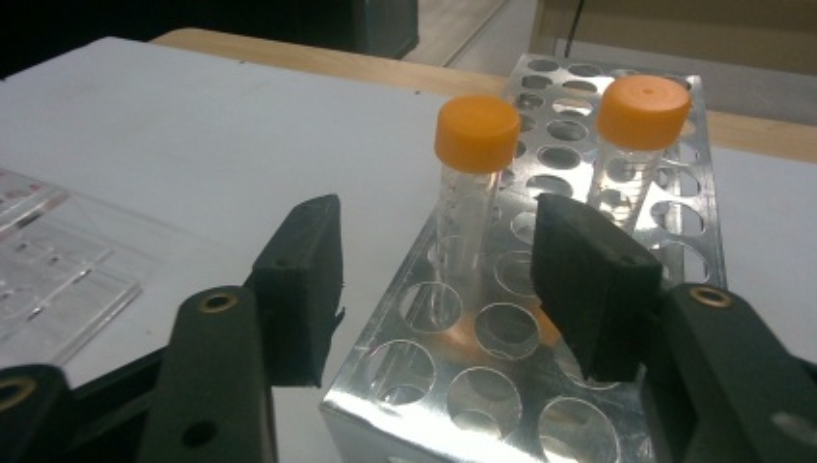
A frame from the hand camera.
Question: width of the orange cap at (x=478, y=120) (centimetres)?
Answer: Looks like 2.0 centimetres.

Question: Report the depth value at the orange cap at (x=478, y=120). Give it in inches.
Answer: Estimated at 4.1 inches.

